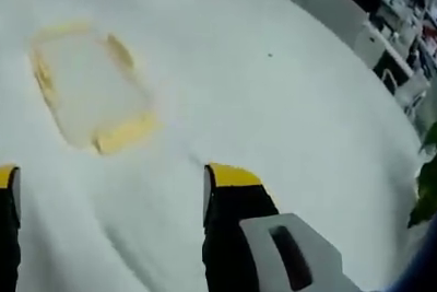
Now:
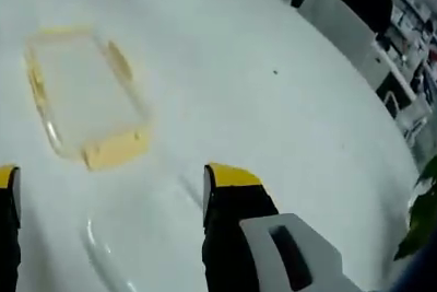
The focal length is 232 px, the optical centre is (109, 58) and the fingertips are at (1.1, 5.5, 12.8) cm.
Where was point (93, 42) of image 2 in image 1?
[93, 36]
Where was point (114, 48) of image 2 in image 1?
[113, 41]
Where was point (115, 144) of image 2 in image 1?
[123, 128]
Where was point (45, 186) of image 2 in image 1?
[58, 173]
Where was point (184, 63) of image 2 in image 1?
[181, 51]
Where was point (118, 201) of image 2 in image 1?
[130, 182]
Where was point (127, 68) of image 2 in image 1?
[128, 57]
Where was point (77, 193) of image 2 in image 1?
[89, 176]
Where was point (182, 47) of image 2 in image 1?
[179, 36]
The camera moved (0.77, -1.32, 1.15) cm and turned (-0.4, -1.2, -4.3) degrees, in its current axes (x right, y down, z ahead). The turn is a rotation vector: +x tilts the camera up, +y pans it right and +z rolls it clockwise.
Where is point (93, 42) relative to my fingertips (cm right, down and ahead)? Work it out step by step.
In image 1: (93, 36)
Lens distortion: small
Corrected for the turn = (93, 36) rotated by (0.4, 1.2, 4.3) degrees = (100, 33)
Parallax in y = 33 - 42 = -9 px, too small to triangulate
Depth by eye ≈ 33.1 cm
Right of the camera = (x - centre x) * depth / focal length = (93 - 109) * 33.1 / 232 = -2.3 cm
Down from the camera = (y - centre y) * depth / focal length = (42 - 58) * 33.1 / 232 = -2.3 cm
Offset = (right, down, depth) - fingertips = (-2.3, -2.3, 33.1) - (1.1, 5.5, 12.8) = (-3.4, -7.8, 20.3) cm
Between the fingers? no
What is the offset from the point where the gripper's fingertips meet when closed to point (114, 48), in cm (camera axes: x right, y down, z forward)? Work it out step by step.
In image 1: (113, 41)
Lens distortion: small
Corrected for the turn = (113, 41) rotated by (0.4, 1.2, 4.3) degrees = (119, 40)
Parallax in y = 40 - 48 = -8 px, too small to triangulate
Depth by eye ≈ 28.5 cm
Right of the camera = (x - centre x) * depth / focal length = (114 - 109) * 28.5 / 232 = 0.6 cm
Down from the camera = (y - centre y) * depth / focal length = (48 - 58) * 28.5 / 232 = -1.2 cm
Offset = (right, down, depth) - fingertips = (0.6, -1.2, 28.5) - (1.1, 5.5, 12.8) = (-0.5, -6.7, 15.7) cm
Between the fingers? no
